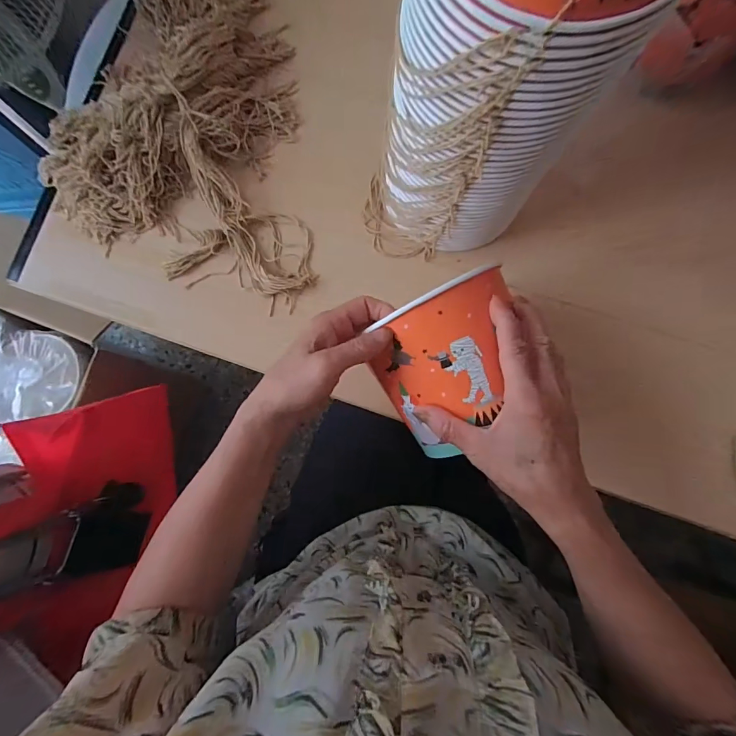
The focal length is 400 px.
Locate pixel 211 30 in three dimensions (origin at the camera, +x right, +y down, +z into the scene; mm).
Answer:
(-194, -418, 481)

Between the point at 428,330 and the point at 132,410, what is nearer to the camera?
the point at 428,330

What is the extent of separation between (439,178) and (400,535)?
0.361 metres

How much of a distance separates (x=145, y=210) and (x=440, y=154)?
0.375 meters

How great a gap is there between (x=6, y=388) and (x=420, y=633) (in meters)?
0.778

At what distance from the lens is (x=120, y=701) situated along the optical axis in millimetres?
237

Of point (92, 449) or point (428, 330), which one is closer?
point (428, 330)

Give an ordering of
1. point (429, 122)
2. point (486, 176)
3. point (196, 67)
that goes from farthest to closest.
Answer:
point (196, 67) > point (486, 176) > point (429, 122)

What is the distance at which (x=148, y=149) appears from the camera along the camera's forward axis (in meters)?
0.475

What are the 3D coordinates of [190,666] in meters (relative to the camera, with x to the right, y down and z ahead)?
(-0.127, 0.212, 0.278)

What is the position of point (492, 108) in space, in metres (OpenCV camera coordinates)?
(0.081, -0.170, 0.268)

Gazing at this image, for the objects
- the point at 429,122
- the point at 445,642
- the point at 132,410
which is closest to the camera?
the point at 445,642

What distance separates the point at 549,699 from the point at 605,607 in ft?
0.348

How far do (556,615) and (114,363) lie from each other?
765 millimetres

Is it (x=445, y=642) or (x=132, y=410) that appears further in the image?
(x=132, y=410)

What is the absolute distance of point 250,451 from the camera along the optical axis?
33.4 cm

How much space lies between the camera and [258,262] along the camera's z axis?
48.8 centimetres

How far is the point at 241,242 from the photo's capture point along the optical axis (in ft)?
1.601

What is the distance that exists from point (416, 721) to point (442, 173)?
38.7cm

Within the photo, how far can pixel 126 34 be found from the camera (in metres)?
0.534

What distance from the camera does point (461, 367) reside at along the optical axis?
33.8 cm

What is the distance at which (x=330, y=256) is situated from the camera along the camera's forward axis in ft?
1.634

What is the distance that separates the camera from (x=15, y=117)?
861 millimetres
